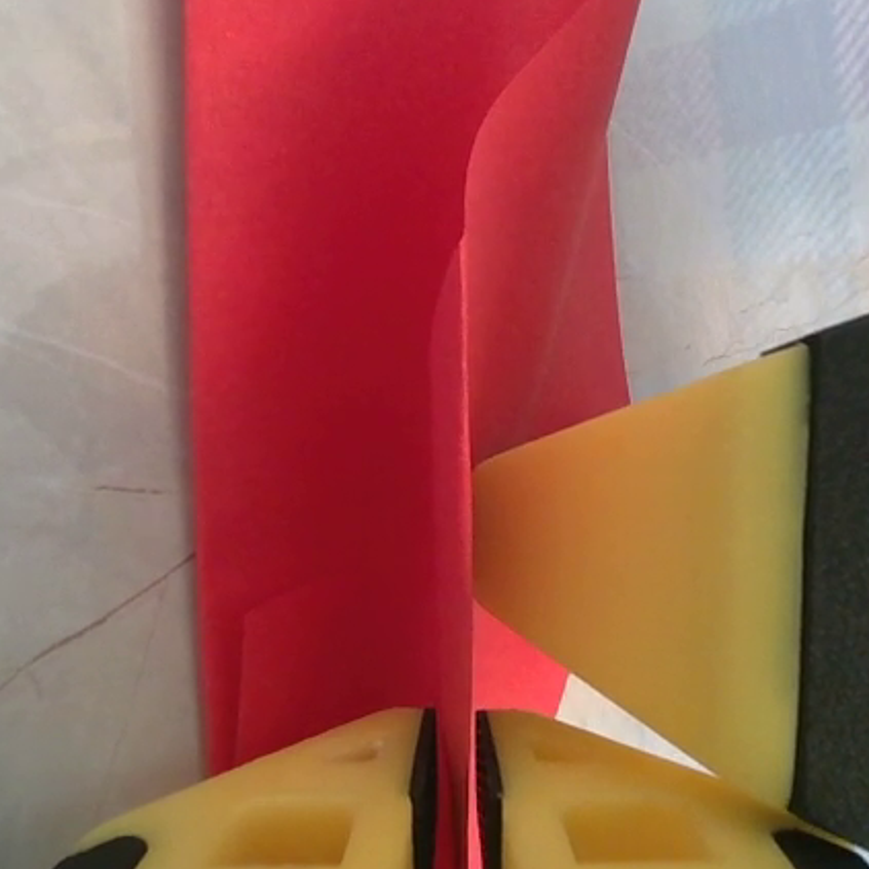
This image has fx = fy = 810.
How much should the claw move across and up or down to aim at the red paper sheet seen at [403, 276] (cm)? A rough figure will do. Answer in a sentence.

To line the gripper up with the red paper sheet, it should move 1 centimetre to the left and 5 centimetres up.

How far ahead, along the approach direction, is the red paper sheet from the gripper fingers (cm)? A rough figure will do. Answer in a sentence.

The red paper sheet lies ahead of the gripper tips, along the gripper axis, by 3 centimetres.

